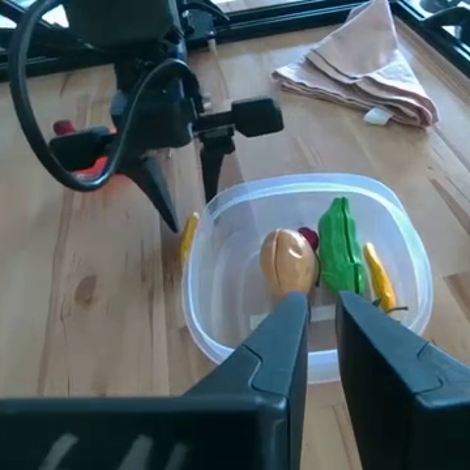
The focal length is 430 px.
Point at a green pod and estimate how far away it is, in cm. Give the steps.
Pixel: (340, 253)
Edges: (318, 249), (358, 245)
Span in the image = √((358 − 318)² + (249 − 245)²) = 40 px
Physical span ≈ 3.5 cm
Distance from the camera = focal length × physical span / span in the image = 430 × 3.5 / 40 = 37.6 cm
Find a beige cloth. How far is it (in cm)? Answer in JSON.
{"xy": [351, 72], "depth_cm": 59.4}
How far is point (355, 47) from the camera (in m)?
0.63
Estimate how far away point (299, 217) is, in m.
0.41
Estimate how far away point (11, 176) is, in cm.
49.2
